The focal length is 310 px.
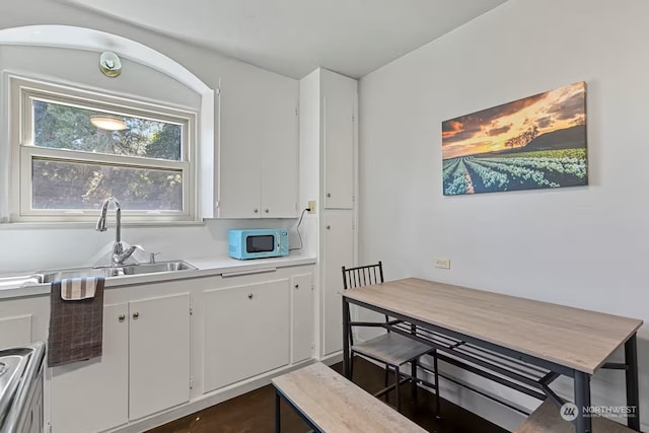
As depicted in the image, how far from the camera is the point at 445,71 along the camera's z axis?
2.34 meters

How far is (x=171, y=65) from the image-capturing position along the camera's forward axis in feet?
8.11

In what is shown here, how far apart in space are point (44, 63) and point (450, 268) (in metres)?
3.17

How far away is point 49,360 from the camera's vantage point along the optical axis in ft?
5.42

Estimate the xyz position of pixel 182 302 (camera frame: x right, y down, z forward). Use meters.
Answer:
(-0.95, 0.58, 2.10)

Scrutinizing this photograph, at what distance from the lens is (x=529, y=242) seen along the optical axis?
1.88 metres

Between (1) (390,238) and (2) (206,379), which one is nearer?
(2) (206,379)

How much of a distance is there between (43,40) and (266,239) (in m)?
2.03

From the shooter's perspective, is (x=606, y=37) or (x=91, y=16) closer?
(x=606, y=37)

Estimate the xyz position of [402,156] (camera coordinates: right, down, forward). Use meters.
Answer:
(0.66, -0.51, 2.67)

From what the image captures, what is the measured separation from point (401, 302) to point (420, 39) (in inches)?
77.4

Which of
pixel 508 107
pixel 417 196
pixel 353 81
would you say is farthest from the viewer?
pixel 353 81

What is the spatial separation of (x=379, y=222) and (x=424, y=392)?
1.40 m

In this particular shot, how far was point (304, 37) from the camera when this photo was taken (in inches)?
92.6

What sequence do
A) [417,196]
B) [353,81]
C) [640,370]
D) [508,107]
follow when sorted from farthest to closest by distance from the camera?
[353,81] → [417,196] → [508,107] → [640,370]

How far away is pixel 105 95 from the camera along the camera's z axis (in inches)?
93.6

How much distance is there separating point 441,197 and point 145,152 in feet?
7.90

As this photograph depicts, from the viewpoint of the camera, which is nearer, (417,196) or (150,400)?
(150,400)

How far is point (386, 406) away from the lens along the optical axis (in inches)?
56.3

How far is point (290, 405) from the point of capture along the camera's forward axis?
4.80 feet

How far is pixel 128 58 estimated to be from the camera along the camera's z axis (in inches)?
96.3

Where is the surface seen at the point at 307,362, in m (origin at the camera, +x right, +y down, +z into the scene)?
(-0.15, 1.27, 2.74)

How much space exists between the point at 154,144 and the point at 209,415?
2.13 meters
